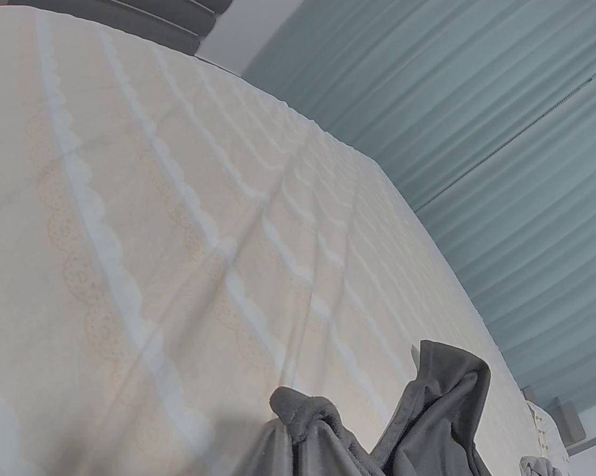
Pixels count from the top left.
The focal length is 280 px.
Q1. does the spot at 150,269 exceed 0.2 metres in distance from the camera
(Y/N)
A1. N

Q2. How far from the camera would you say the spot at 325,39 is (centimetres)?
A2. Looks like 168.4 centimetres.

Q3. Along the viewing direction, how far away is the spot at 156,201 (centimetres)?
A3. Maybe 17.4 centimetres.

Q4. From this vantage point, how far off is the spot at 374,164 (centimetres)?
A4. The camera is 123.8 centimetres from the spot at 374,164.

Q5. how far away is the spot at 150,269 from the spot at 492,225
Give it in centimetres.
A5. About 164.9 centimetres, straight-line.

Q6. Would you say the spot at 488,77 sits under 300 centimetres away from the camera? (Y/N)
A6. Y

